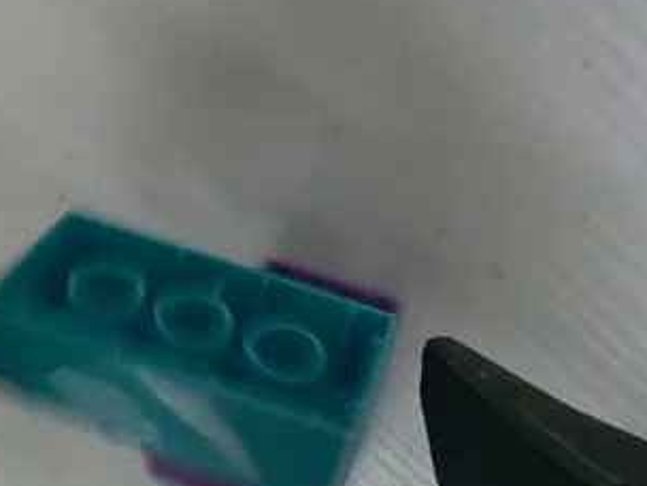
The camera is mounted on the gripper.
Query: I want to know how far pixel (x=250, y=263) is from the camera. Measure in mm. Digits only.
Result: 190
Query: Give the depth of pixel (x=639, y=5) relative to the camera. Measure in mm. Digits only.
Result: 162
Query: Depth estimate for pixel (x=169, y=350), please. Measure in mm. Digits only.
Result: 127
Query: Depth estimate for pixel (x=537, y=433), please. Measure in mm. Digits only.
Result: 102
Query: Is distance camera to pixel (x=354, y=156) smaller than 110 mm?
Result: no
Query: In this picture, how far from the camera is pixel (x=235, y=7) (mm)? Digits only.
Result: 179
